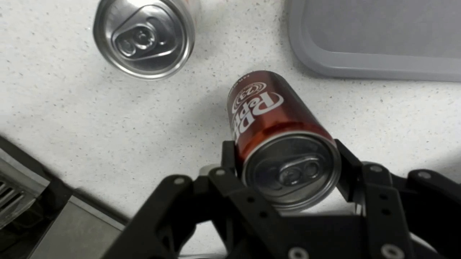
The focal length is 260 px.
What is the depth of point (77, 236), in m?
0.32
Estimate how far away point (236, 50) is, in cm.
26.3
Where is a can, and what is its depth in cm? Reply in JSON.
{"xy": [143, 28], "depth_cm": 14.5}
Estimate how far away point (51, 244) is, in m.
0.29
